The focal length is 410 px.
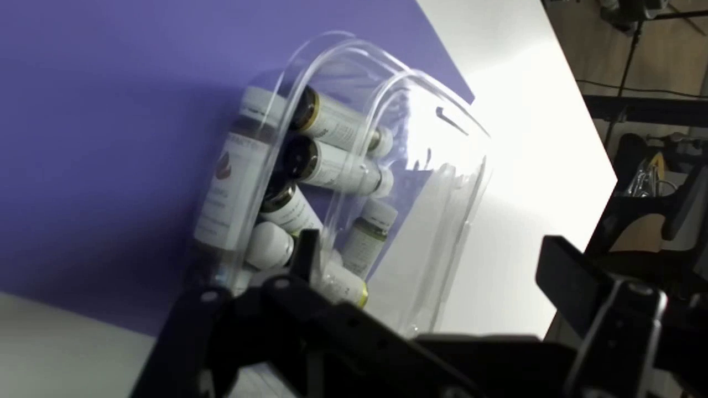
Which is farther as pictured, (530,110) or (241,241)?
(530,110)

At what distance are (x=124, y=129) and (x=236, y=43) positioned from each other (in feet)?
0.225

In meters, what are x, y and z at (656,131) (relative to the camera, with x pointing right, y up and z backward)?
(1.791, 0.416, -2.421)

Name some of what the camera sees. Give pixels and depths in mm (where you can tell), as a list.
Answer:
- counter (520, 205): 429 mm
- see-through lid (426, 144)

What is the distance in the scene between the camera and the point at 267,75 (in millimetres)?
221

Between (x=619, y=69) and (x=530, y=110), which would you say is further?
(x=619, y=69)

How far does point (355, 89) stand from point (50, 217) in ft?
0.558

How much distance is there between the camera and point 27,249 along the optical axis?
174 millimetres

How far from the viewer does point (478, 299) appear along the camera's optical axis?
423 mm

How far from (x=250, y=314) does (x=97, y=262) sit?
0.125m

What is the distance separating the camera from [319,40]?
235 millimetres

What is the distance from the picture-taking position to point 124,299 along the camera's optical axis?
8.02 inches

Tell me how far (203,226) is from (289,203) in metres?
0.044

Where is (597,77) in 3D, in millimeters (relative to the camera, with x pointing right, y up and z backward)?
(1233, 631, -2075)

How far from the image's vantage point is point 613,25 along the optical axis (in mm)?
2047

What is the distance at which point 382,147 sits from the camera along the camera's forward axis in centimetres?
26.1

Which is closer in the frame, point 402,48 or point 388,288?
point 402,48

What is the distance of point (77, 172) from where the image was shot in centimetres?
17.8
